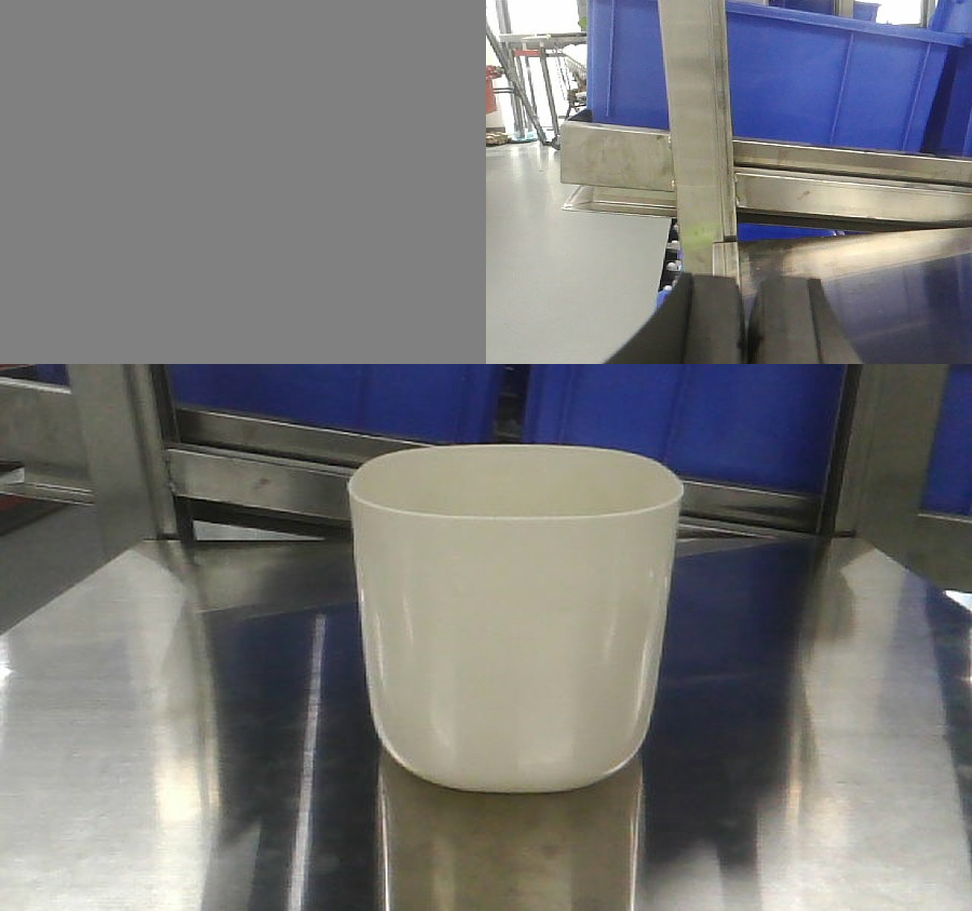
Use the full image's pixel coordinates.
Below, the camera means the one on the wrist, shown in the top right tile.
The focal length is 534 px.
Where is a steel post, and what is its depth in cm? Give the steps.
Position in the image: (697, 122)
Edges: (670, 121), (731, 117)
Apparent size = sqrt((731 - 670)^2 + (121 - 117)^2) = 61 px
Physical size ≈ 6.0 cm
Depth = focal length * physical size / apparent size = 534 * 6.0 / 61 = 52.5 cm
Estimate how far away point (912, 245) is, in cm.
54.0
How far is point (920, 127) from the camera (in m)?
0.695
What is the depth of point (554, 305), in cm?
173.8
